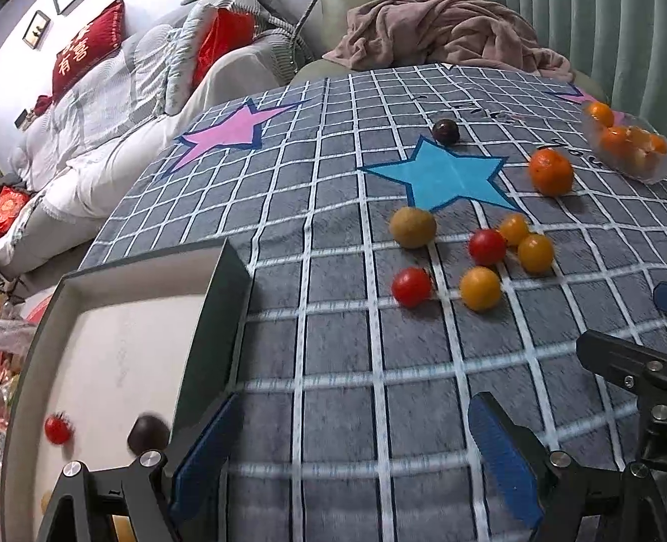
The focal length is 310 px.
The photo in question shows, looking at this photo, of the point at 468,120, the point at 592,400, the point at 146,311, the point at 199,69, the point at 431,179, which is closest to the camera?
the point at 592,400

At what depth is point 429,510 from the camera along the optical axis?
0.09 metres

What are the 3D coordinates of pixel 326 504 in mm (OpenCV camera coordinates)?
(-5, 96, 103)

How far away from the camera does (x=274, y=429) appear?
129 mm

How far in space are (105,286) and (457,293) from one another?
26.4 centimetres

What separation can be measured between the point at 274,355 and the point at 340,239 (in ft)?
0.28

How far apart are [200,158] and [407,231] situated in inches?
12.05

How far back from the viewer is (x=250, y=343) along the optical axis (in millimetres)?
163

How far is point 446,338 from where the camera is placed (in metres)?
0.14

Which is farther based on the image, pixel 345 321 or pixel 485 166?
pixel 485 166

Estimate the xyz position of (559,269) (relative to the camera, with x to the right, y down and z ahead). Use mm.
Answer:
(137, -5, 153)

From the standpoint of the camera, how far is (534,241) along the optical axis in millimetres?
148

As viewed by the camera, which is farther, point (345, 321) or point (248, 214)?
point (248, 214)

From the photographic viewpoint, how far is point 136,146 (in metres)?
0.91

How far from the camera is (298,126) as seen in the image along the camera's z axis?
13.64 inches

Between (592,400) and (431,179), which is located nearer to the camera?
(592,400)

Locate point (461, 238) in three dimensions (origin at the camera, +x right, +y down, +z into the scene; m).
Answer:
(0.079, -0.022, 0.183)

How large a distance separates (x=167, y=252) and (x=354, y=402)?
0.15m

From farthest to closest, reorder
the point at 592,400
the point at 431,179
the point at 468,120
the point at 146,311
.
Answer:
1. the point at 468,120
2. the point at 431,179
3. the point at 146,311
4. the point at 592,400

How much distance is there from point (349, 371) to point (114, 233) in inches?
12.56

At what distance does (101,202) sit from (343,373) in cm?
136.4

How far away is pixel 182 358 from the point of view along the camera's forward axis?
0.16 metres

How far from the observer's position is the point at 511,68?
23.44 inches
